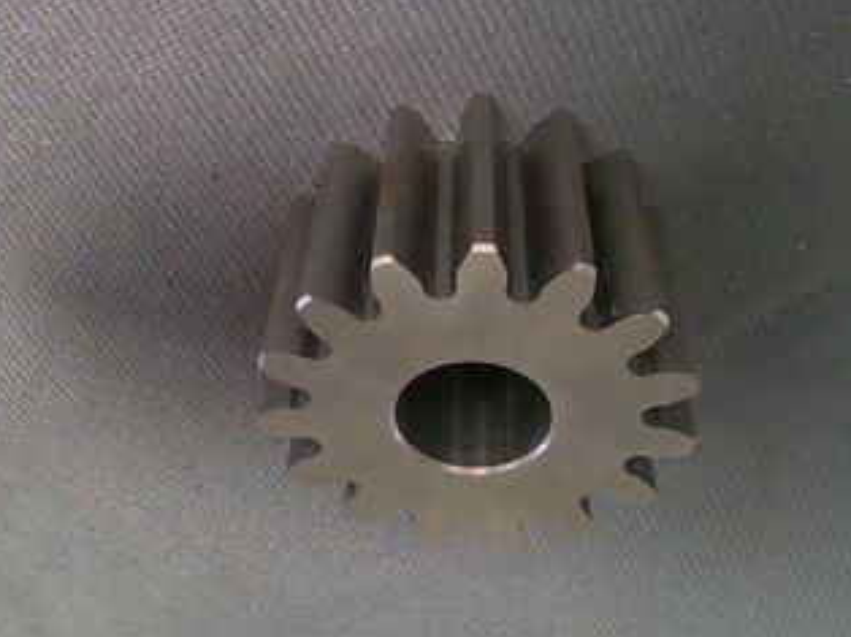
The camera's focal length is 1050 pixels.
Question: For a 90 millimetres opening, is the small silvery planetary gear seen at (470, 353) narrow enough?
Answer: Yep.

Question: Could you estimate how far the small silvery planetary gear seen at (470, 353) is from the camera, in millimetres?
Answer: Approx. 94 millimetres.

